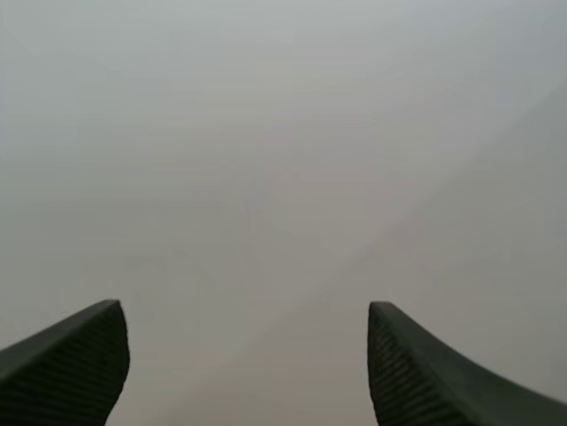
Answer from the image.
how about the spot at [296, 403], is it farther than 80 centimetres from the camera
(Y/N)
N
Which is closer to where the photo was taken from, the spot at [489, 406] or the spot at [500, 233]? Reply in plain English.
The spot at [489, 406] is nearer.
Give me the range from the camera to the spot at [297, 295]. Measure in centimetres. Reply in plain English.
43.8 centimetres from the camera.
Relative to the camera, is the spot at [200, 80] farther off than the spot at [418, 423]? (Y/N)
Y
